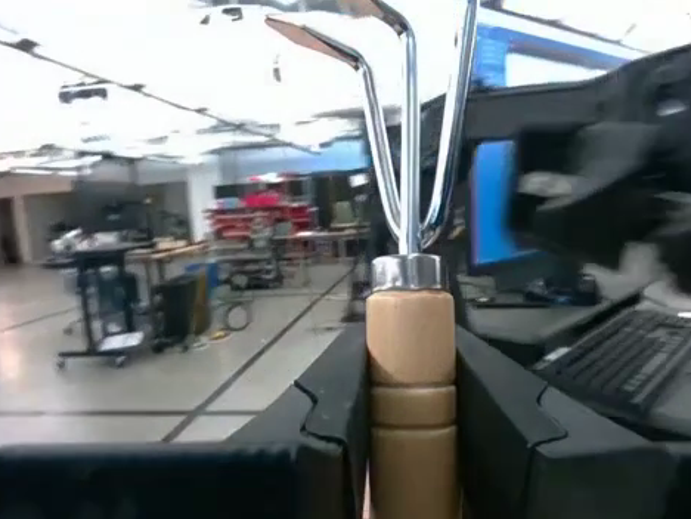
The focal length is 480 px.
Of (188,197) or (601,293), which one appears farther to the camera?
(188,197)

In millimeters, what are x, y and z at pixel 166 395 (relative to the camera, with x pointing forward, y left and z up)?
(3253, 1205, -916)

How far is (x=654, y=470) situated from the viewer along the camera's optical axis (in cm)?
3.7

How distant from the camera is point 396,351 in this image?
0.277 feet

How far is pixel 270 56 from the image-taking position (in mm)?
5501

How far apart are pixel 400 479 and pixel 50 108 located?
653.2 cm

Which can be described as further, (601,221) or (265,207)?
(265,207)

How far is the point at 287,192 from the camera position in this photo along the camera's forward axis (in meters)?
5.95

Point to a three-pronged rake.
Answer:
[406,259]

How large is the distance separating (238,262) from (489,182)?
5.38 m

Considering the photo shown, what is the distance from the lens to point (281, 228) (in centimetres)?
598.4

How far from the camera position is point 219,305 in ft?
18.09

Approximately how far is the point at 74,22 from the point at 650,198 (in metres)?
5.57

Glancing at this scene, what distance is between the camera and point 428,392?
0.08 metres

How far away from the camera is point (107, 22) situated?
462.2cm

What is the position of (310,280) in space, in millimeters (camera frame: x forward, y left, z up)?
(6121, 433, -264)

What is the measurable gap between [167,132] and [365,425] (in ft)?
20.31

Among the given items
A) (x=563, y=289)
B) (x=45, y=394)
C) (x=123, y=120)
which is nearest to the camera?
(x=563, y=289)
